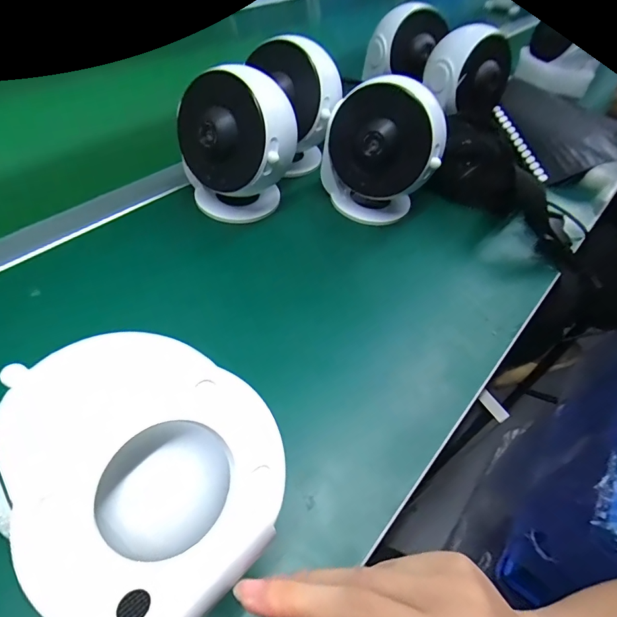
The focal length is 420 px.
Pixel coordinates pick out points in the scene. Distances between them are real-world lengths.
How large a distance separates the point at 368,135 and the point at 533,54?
54.6cm

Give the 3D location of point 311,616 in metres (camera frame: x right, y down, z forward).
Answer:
(0.001, 0.106, 0.144)

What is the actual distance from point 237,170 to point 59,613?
0.324 meters

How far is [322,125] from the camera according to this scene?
0.421 metres

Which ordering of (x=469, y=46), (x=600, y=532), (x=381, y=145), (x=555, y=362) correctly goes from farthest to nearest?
(x=555, y=362), (x=469, y=46), (x=600, y=532), (x=381, y=145)

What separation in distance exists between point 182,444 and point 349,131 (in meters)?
0.324

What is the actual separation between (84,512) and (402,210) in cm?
38.5

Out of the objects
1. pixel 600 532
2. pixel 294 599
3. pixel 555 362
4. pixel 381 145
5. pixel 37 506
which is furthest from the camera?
pixel 555 362

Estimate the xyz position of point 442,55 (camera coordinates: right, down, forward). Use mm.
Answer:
(154, -291, 482)

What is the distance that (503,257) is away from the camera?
42.4cm

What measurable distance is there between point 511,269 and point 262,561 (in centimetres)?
34.0

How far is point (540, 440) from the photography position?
74.4 centimetres

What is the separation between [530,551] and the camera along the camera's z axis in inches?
19.50

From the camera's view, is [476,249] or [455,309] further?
[476,249]

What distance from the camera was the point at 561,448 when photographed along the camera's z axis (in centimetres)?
68.0

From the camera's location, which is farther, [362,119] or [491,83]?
[491,83]

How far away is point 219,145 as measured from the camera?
363 millimetres

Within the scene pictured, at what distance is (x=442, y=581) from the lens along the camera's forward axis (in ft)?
0.513

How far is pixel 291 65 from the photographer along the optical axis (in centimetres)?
40.2

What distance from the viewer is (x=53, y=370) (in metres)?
0.178

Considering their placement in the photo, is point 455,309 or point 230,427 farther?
point 455,309

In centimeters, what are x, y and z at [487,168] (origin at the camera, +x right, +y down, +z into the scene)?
(18.0, -14.1, 42.0)

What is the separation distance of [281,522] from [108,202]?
367 mm
